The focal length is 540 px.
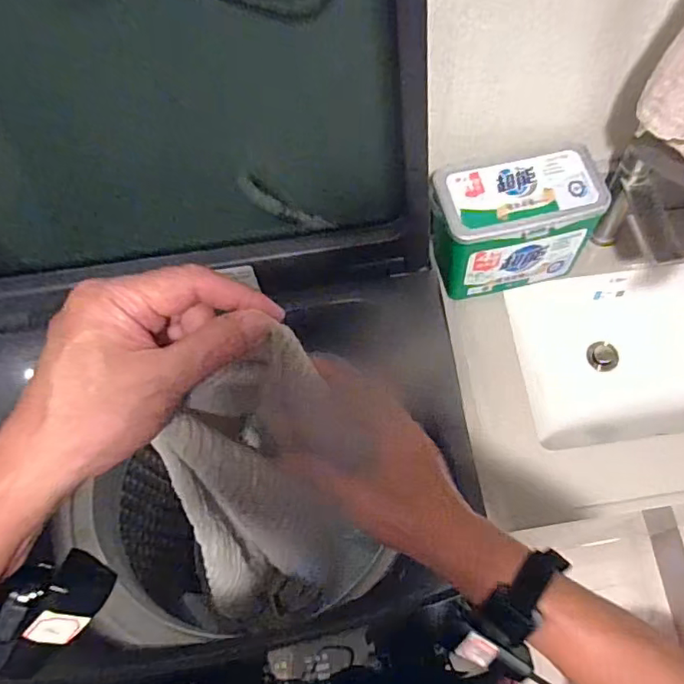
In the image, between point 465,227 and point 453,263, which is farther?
point 453,263

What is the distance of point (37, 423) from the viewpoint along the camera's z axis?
0.893ft

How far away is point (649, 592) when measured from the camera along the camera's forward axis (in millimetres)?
1217

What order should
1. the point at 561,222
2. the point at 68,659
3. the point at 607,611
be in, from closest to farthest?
the point at 607,611 → the point at 68,659 → the point at 561,222

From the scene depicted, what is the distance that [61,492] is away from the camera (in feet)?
0.94

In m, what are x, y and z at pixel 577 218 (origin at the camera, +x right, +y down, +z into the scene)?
(0.306, -0.155, 0.688)

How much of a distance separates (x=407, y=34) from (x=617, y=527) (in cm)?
130.2

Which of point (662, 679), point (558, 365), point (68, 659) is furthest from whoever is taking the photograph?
point (558, 365)

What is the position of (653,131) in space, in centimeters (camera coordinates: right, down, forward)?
(36.8, -24.4, 62.6)

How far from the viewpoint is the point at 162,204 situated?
848 mm

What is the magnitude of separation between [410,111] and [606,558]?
1.29 m

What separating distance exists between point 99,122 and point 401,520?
26.94 inches

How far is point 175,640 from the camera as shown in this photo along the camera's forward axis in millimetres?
637

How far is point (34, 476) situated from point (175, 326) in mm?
103

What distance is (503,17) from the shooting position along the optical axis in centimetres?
62.3

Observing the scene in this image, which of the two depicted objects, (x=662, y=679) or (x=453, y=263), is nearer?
(x=662, y=679)

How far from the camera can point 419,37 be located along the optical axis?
1.577 feet

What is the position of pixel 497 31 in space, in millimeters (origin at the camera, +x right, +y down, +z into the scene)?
(179, -338, 638)

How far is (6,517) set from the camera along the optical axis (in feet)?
0.90

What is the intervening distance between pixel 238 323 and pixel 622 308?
80.4 centimetres

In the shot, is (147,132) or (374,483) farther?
(147,132)

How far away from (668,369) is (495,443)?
1.298 ft

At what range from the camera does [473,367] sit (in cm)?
77.3
